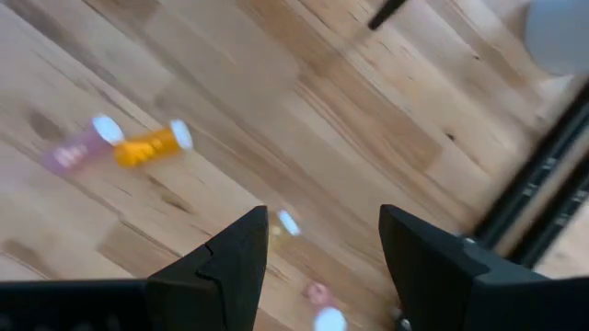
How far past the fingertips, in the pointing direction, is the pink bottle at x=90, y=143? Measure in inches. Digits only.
6.6

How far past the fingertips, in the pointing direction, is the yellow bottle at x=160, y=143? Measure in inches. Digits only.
6.7

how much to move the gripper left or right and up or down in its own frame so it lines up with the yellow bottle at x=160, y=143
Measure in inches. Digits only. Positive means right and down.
[-5.6, 0.9]

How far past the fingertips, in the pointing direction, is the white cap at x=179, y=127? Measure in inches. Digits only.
7.1

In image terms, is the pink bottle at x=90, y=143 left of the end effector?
Yep.

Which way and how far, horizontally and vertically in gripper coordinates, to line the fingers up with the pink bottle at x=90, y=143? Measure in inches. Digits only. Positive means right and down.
[-8.1, 0.9]

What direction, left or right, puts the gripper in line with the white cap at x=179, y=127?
left

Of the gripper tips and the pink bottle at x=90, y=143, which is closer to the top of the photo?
The pink bottle at x=90, y=143.

